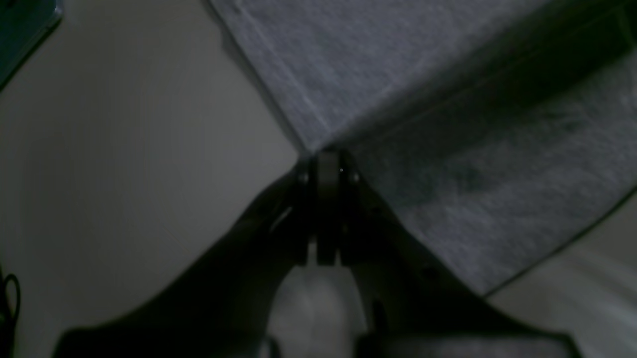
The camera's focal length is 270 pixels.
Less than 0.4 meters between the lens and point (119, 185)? yes
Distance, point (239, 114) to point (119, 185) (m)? approx. 0.120 meters
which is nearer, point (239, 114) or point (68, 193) point (239, 114)
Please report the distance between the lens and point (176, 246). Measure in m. approx. 0.196 meters
